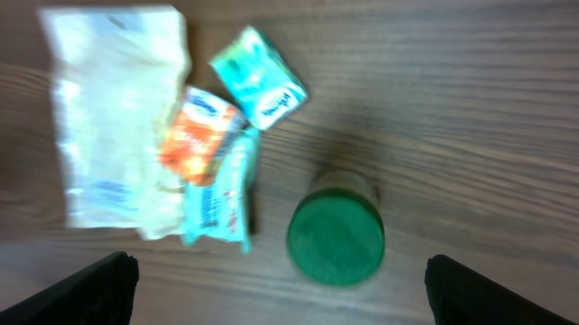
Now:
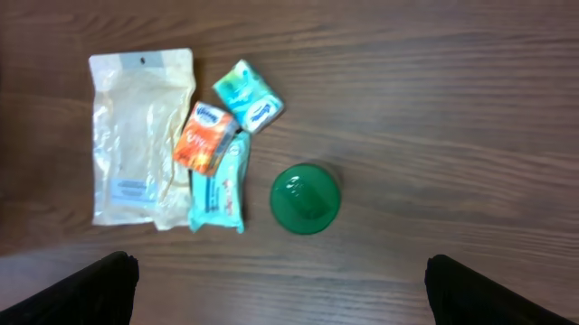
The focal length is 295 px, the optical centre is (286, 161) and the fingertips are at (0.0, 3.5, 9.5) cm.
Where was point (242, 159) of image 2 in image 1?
[249, 163]
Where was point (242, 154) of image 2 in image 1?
[250, 158]
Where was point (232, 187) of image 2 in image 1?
[236, 199]
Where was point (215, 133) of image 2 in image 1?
[214, 132]
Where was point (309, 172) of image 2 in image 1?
[346, 208]
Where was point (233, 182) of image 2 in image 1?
[238, 193]
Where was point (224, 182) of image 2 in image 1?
[226, 193]
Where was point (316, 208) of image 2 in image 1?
[349, 252]
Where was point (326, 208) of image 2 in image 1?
[366, 258]
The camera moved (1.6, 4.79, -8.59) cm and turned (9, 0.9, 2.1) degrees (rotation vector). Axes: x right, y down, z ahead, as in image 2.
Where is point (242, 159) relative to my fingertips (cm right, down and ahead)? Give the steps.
Same point in image 1: (249, 163)
Lens distortion: small
Corrected for the turn = (249, 163) rotated by (-9, -0.9, -2.1) degrees = (245, 211)
Disparity in y = 211 − 159 = 52 px
Pixels from centre = 211 − 161 = 50 px
Depth = (focal length × move down − pixels from centre × move ahead) ÷ disparity = (295 × 4.79 − 50 × (-8.59)) ÷ 52 = (1413.05 − (-429.5)) ÷ 52 = 1842.55 ÷ 52 = 35.4 cm
Right of the camera = (x − centre x) × depth ÷ focal length = (242 − 286) × 35.4 ÷ 295 = -5.3 cm
Down from the camera = (y − centre y) × depth ÷ focal length = (159 − 161) × 35.4 ÷ 295 = -0.2 cm
Offset = (right, down, depth) − fingertips = (-5.3, -0.2, 35.4) − (0.0, 3.5, 9.5) = (-5.3, -3.7, 25.9) cm
Would the fingertips close on that exact spot? no
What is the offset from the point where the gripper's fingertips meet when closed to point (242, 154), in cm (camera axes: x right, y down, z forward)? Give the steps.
Same point in image 1: (250, 158)
Lens distortion: small
Corrected for the turn = (250, 158) rotated by (-9, -0.9, -2.1) degrees = (246, 206)
Disparity in y = 206 − 154 = 52 px
Pixels from centre = 206 − 161 = 45 px
Depth = (focal length × move down − pixels from centre × move ahead) ÷ disparity = (295 × 4.79 − 45 × (-8.59)) ÷ 52 = (1413.05 − (-386.55)) ÷ 52 = 1799.6 ÷ 52 = 34.6 cm
Right of the camera = (x − centre x) × depth ÷ focal length = (242 − 286) × 34.6 ÷ 295 = -5.2 cm
Down from the camera = (y − centre y) × depth ÷ focal length = (154 − 161) × 34.6 ÷ 295 = -0.8 cm
Offset = (right, down, depth) − fingertips = (-5.2, -0.8, 34.6) − (0.0, 3.5, 9.5) = (-5.2, -4.3, 25.1) cm
Would the fingertips close on that exact spot? no
